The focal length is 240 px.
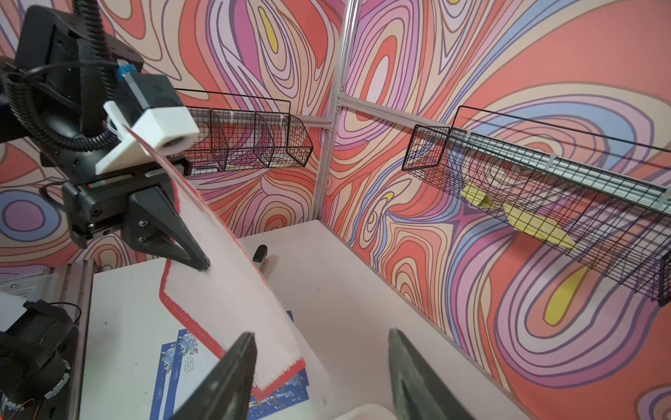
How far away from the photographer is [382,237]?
803mm

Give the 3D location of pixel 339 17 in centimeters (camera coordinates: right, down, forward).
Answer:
(4.6, -55.1, 72.0)

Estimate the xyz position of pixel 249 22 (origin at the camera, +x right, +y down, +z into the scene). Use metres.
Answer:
(-0.191, -0.444, 0.597)

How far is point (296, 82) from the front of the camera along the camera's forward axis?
2.419 feet

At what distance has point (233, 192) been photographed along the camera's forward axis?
789mm

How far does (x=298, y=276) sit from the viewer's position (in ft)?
2.322

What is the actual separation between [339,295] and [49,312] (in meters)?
0.568

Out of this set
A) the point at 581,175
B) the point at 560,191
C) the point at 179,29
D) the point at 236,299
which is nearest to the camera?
the point at 236,299

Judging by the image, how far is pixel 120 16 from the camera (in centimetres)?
47.1

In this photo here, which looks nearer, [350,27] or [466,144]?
[466,144]

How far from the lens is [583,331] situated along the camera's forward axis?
0.455m

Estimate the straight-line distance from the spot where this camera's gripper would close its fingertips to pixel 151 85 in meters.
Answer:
0.198

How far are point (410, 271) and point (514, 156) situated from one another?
40.7cm

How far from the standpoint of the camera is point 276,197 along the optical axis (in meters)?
0.900

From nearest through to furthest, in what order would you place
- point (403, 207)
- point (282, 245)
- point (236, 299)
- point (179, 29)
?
1. point (236, 299)
2. point (179, 29)
3. point (403, 207)
4. point (282, 245)

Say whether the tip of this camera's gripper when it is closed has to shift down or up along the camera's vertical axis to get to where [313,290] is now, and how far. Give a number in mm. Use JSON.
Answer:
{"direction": "down", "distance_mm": 164}

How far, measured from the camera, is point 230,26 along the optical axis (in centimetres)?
58.0

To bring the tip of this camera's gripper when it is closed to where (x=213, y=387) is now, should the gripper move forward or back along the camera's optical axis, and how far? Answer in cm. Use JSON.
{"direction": "back", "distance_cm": 2.9}

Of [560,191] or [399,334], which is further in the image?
[560,191]

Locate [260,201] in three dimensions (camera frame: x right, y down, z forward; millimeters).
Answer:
(-235, -30, 862)

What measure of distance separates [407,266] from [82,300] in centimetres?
83.2

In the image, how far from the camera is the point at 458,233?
0.610m

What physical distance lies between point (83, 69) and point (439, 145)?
2.053 ft

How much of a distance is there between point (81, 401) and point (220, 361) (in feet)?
1.767

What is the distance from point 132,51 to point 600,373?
868mm

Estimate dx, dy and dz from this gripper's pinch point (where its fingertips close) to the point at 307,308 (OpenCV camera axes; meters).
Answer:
(-0.044, 0.191, 0.522)

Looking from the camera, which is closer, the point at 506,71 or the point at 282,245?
the point at 506,71
